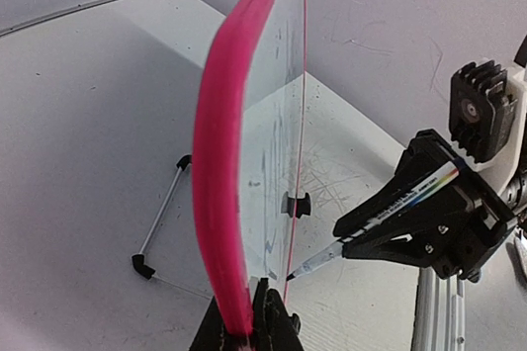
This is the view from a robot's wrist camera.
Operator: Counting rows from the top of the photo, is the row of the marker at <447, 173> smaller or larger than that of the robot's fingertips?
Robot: Smaller.
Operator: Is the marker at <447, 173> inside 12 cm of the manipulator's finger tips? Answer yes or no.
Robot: No.
